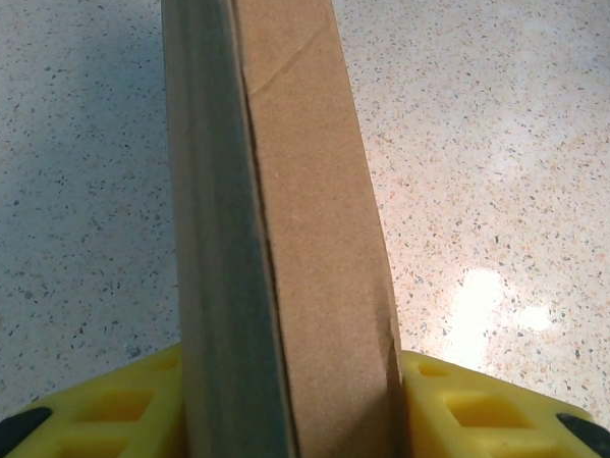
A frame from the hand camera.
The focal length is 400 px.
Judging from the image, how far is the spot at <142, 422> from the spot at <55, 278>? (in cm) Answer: about 21.3 cm
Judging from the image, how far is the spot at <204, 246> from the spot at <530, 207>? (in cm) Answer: about 28.5 cm
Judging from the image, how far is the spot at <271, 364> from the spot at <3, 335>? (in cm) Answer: about 23.1 cm
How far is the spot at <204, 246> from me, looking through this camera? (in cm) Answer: about 7.2 cm
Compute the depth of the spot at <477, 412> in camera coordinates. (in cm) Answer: about 7.1 cm
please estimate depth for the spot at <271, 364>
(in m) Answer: about 0.062 m
